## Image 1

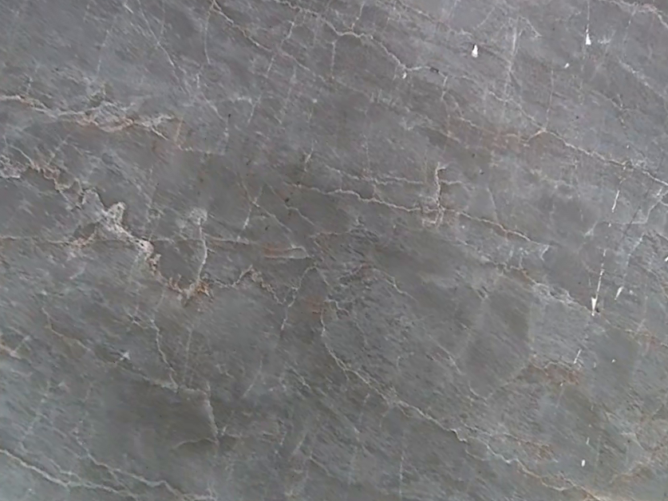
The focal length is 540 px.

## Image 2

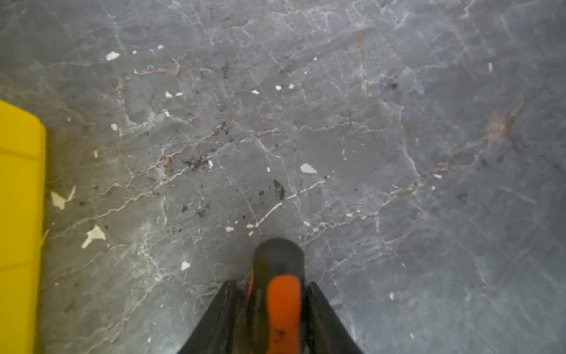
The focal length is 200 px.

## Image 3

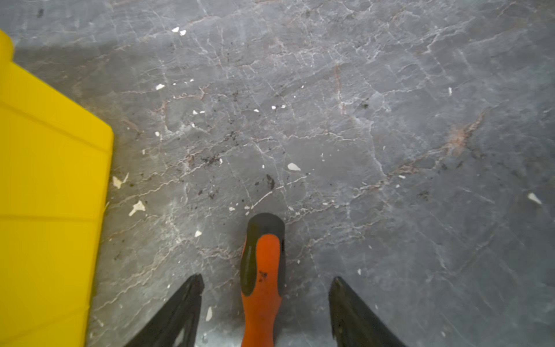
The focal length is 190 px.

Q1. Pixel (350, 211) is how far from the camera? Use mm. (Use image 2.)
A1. 108

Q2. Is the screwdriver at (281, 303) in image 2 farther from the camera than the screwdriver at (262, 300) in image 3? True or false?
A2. False.

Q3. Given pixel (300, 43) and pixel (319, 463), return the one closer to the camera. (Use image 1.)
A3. pixel (319, 463)

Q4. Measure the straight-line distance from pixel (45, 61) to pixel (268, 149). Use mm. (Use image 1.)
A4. 75

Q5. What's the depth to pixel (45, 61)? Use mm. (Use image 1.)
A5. 174

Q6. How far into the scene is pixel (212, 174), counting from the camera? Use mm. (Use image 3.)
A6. 140

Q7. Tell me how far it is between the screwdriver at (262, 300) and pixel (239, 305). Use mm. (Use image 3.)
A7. 27

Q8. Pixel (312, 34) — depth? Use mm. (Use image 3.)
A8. 167

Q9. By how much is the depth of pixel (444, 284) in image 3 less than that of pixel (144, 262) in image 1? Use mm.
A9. 46

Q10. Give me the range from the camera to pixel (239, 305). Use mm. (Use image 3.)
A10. 120

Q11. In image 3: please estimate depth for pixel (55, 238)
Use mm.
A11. 97

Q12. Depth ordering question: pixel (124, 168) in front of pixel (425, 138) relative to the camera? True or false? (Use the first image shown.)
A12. True.

